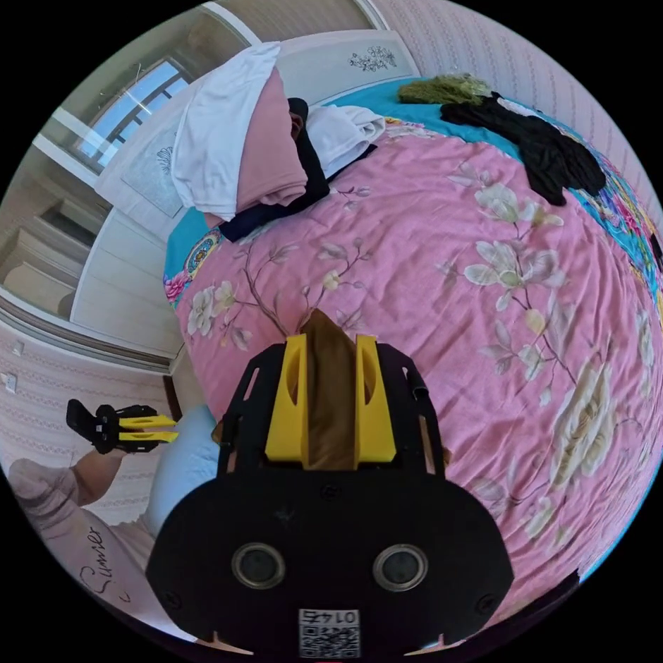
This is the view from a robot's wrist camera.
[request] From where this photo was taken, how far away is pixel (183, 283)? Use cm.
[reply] That's 48.1 centimeters.
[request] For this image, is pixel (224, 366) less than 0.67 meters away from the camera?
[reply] Yes.
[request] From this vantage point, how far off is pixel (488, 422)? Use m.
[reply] Depth: 0.168 meters.
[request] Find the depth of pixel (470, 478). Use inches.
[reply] About 6.0 inches.
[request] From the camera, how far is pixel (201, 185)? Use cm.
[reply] It's roughly 25.4 centimeters from the lens.
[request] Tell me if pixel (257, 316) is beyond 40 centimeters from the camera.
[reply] No.
